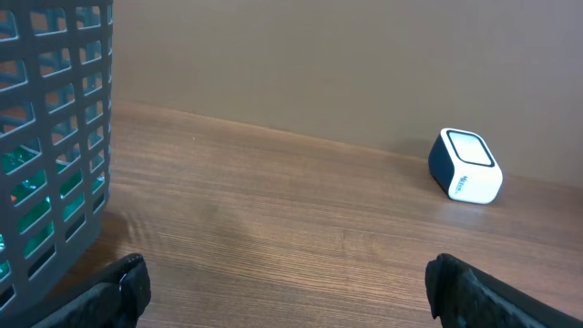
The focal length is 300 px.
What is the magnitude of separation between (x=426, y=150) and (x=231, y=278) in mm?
502

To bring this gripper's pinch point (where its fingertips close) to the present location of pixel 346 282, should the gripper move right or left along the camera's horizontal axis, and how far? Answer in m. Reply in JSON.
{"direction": "right", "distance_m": 0.058}

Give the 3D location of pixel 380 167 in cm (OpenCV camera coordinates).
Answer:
(16.4, 0.5, 55.2)

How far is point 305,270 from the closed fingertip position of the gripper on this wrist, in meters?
0.235

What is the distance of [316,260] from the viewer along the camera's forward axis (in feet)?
1.085

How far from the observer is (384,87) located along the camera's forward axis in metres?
0.566

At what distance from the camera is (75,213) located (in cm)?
24.4

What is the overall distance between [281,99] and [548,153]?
1.871 ft

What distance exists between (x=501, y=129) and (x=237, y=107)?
1.767ft

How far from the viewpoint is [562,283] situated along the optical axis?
367 millimetres

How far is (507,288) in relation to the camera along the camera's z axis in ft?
0.227

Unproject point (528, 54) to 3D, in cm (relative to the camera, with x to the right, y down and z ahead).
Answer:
(42.1, -19.6, 52.0)

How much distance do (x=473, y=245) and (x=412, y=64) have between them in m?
0.328

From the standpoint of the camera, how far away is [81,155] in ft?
0.764

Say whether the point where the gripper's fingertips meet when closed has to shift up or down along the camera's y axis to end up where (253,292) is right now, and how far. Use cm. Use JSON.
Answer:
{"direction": "down", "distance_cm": 8.8}

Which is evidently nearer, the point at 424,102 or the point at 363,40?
the point at 363,40

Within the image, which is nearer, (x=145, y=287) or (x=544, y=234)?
(x=145, y=287)

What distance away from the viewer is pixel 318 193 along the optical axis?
44.3cm

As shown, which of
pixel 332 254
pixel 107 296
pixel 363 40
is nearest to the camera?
pixel 107 296

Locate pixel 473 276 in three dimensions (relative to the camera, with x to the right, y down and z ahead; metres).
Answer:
(0.047, 0.029, 0.076)

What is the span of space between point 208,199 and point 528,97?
2.013 ft

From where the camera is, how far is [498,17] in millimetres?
494

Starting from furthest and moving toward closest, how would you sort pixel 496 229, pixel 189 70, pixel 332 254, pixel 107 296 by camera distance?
pixel 189 70, pixel 496 229, pixel 332 254, pixel 107 296

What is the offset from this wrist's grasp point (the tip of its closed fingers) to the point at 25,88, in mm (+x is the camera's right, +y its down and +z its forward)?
(-140, -74, 60)

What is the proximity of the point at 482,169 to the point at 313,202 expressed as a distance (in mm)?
289

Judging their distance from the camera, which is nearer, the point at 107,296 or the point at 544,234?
the point at 107,296

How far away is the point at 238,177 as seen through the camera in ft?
1.447
